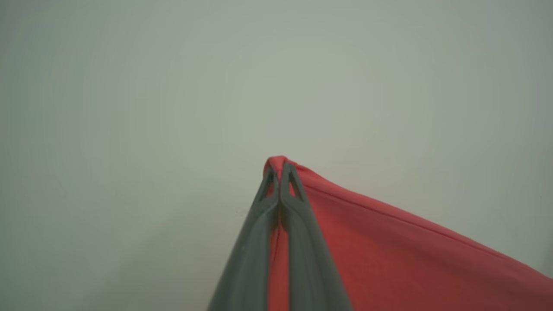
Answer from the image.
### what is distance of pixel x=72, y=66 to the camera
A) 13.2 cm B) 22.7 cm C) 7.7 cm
B)

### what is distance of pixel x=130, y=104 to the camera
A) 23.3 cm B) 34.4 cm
A)

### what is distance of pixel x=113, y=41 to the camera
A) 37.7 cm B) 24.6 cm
B)

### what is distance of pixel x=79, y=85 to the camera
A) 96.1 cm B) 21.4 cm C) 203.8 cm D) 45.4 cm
B)

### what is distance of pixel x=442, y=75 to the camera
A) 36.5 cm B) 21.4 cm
A)

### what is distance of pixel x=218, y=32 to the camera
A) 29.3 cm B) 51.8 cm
A)

